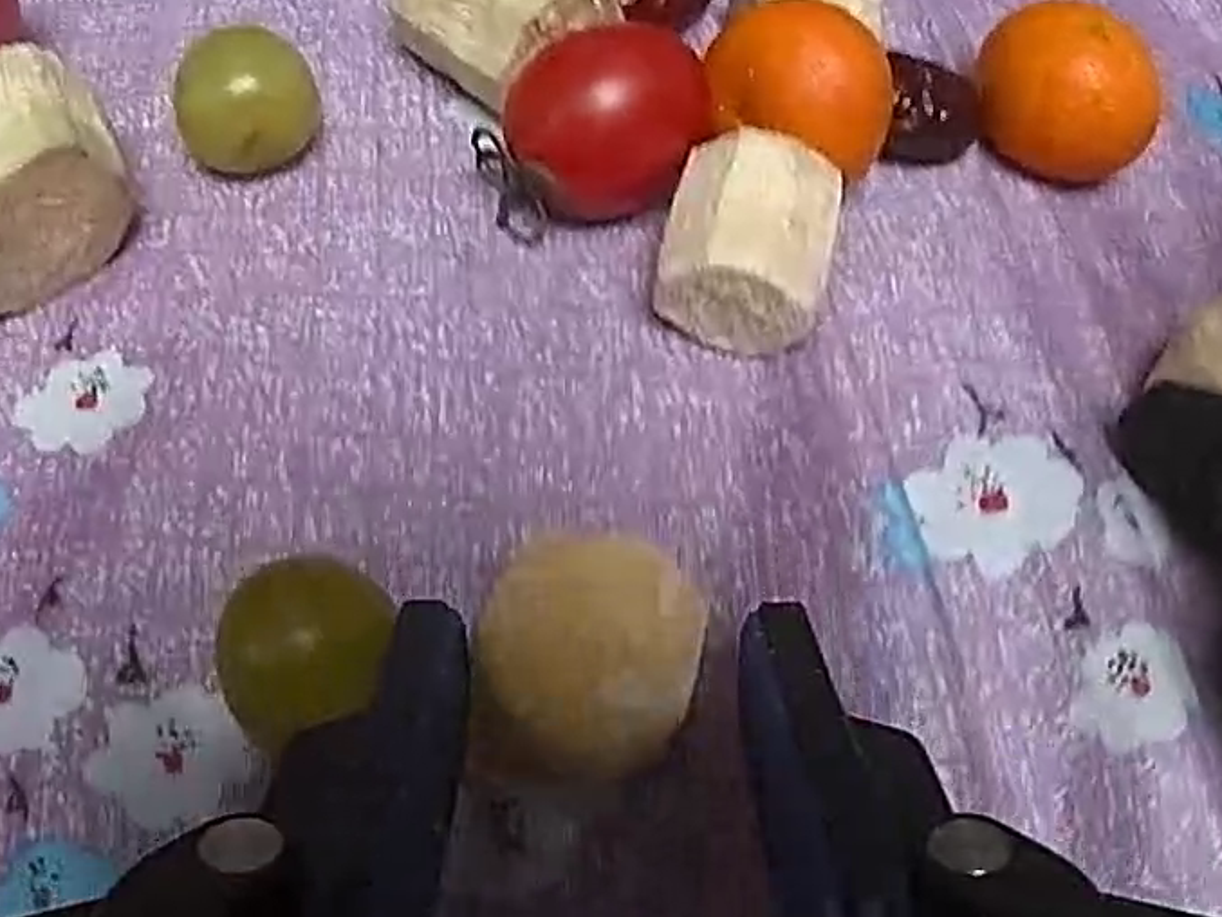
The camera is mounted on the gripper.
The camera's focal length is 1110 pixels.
1. Numbering the items starting from the image's left edge, which gets number 1, the small orange located at column 1065, row 74 or the red tomato located at column 605, row 114?
the red tomato
2. A puck slides from the small orange located at column 1065, row 74 horizontally toward the right border of the image. Will it go over the image's central vertical line?
no
3. If the robot grabbed the green grape located at column 304, row 629 when it meant to grab the red tomato located at column 605, row 114, did it err to the right or left?
left
4. Towing the small orange located at column 1065, row 74 and the green grape located at column 304, row 629 away from the lens together, is the green grape located at column 304, row 629 the trailing one?
yes
5. Turning the image 90 degrees clockwise, in which half would the green grape located at column 304, row 629 land, bottom or top?
top
